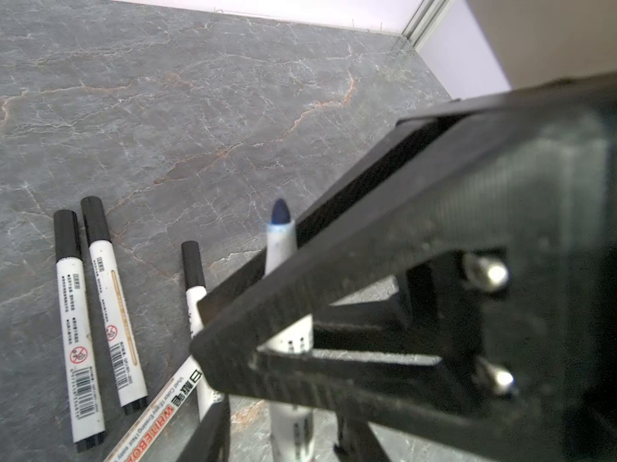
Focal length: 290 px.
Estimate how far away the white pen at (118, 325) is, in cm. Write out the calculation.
Actual size: about 13.6 cm
Edges: (93, 196), (136, 410)
Apparent size = sqrt((136 - 93)^2 + (410 - 196)^2) = 218 px
Distance = focal length * actual size / apparent size = 290 * 13.6 / 218 = 18.1 cm
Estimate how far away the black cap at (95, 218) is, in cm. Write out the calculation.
Actual size: about 3.2 cm
Edges: (91, 196), (99, 240)
Apparent size = sqrt((99 - 91)^2 + (240 - 196)^2) = 45 px
Distance = focal length * actual size / apparent size = 290 * 3.2 / 45 = 20.6 cm
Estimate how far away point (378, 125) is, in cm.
39.2
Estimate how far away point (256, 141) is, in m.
0.299
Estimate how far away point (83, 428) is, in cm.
15.1
